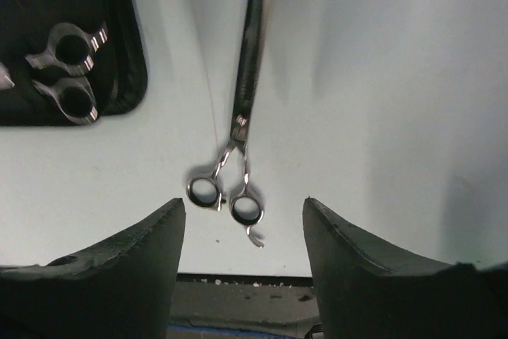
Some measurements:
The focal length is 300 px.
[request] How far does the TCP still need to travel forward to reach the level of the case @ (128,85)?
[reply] 2.8 inches.
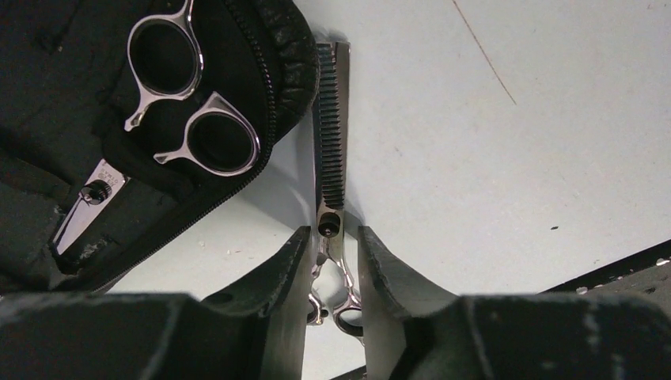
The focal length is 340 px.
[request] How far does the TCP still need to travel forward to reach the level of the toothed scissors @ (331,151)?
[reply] 0.3 inches.
